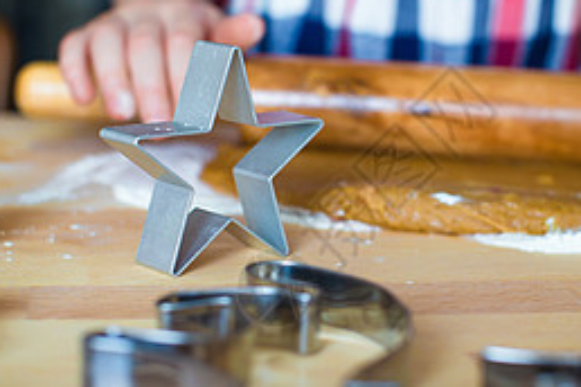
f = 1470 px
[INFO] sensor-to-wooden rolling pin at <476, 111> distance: 64 cm
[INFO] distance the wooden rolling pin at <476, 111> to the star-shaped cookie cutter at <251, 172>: 16 cm
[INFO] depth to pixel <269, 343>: 45 cm
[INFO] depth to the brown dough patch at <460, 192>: 60 cm
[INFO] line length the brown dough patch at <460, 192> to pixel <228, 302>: 17 cm
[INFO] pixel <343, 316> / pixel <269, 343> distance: 3 cm
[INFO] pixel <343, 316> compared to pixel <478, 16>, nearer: pixel <343, 316>
